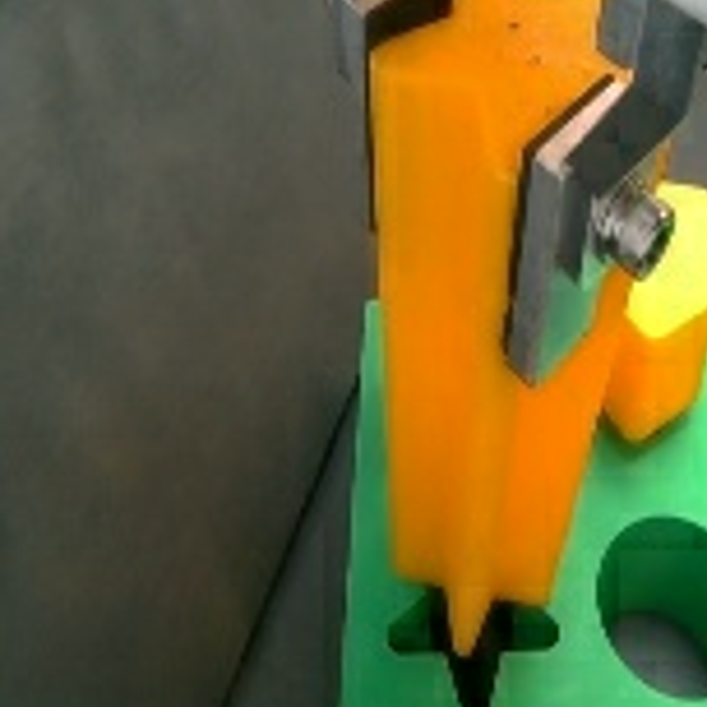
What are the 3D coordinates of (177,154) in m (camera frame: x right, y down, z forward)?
(-0.076, -0.065, 0.330)

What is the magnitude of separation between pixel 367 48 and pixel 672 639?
0.22 m

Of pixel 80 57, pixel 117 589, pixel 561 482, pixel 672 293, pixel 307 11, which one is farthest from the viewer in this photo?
pixel 307 11

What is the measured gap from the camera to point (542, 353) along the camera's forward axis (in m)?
0.13

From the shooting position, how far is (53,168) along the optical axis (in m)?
0.29

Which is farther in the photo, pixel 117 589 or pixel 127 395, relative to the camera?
pixel 127 395

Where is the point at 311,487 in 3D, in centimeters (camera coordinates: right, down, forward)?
(-1.8, 4.6, 33.3)

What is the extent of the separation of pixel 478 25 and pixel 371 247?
10.14 inches

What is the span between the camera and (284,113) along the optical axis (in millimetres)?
374

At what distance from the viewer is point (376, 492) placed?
0.27m

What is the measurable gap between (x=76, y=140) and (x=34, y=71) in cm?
2.4

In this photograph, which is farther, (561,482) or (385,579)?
(385,579)

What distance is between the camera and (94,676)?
255 mm

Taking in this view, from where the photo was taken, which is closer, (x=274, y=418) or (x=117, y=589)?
(x=117, y=589)

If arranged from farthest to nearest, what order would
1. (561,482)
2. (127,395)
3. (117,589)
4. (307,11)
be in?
(307,11), (127,395), (117,589), (561,482)

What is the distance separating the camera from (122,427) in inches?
11.15

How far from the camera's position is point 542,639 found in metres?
0.24

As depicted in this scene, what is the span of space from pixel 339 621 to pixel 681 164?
304 mm

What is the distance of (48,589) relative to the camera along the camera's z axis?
0.830 feet

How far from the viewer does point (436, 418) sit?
0.553ft

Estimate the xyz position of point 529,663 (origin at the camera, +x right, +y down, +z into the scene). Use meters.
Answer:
(0.056, 0.075, 0.225)

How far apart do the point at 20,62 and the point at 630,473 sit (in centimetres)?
26.1

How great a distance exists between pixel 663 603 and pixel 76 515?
220 mm
